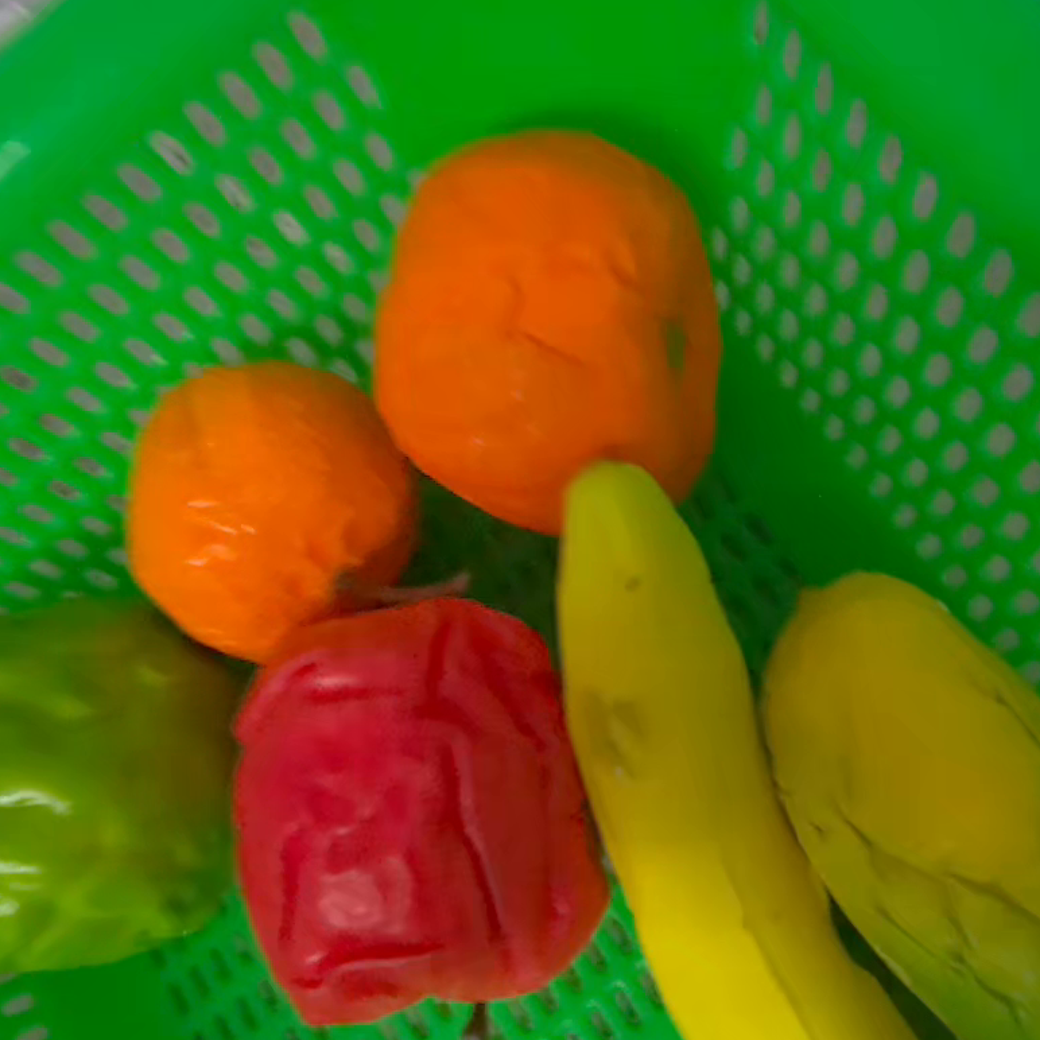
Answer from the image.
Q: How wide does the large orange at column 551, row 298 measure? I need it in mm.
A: 60
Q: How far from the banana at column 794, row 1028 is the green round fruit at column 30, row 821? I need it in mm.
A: 131
